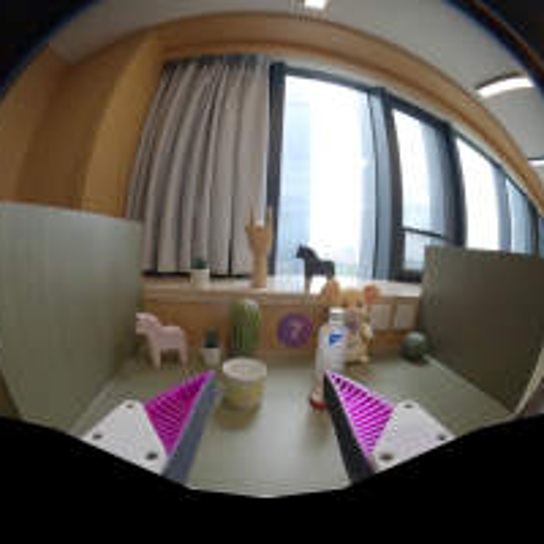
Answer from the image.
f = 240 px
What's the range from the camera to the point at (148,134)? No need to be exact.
95 cm.
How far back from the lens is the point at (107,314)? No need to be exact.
47 cm.
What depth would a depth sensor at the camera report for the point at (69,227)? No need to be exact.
30 cm.
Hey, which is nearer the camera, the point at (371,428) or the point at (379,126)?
The point at (371,428).
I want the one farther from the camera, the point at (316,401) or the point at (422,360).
The point at (422,360).
